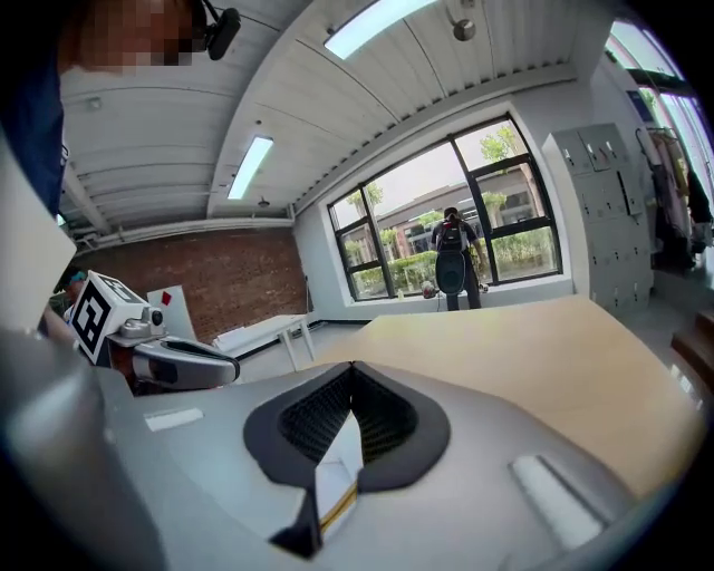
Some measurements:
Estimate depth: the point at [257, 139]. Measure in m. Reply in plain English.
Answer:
Roughly 1.17 meters.
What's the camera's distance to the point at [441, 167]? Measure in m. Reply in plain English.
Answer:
I'd estimate 1.97 meters.
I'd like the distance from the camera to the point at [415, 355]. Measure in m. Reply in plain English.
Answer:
Somewhere near 0.48 meters.
